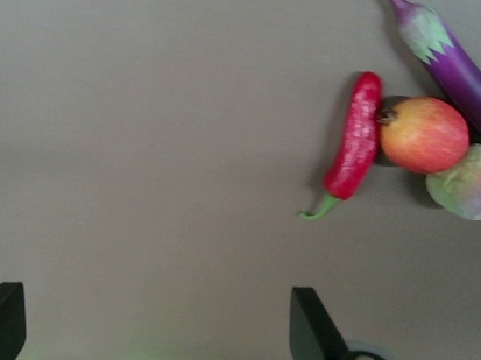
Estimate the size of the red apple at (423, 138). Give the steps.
Actual span ≈ 7.4 cm
Endpoints: (423, 97), (423, 173)
Apparent span = 173 - 97 = 76 px
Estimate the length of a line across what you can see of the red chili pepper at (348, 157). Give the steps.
Actual span ≈ 15.6 cm
Endpoints: (325, 213), (381, 82)
Apparent span = √((381 - 325)² + (213 - 82)²) = 142 px
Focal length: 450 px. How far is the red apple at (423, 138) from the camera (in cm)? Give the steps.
Depth = focal length × actual span / apparent span = 450 × 7.4 / 76 = 43.8 cm
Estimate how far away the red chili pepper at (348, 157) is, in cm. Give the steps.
Depth = focal length × actual span / apparent span = 450 × 15.6 / 142 = 49.4 cm
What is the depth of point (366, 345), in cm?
56.3
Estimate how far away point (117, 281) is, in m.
0.57
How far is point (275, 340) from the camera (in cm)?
57.5
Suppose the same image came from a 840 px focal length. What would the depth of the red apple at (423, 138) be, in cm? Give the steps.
Depth = focal length × actual span / apparent span = 840 × 7.4 / 76 = 81.8 cm
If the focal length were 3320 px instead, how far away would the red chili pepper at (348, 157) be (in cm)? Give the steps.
Depth = focal length × actual span / apparent span = 3320 × 15.6 / 142 = 364.7 cm
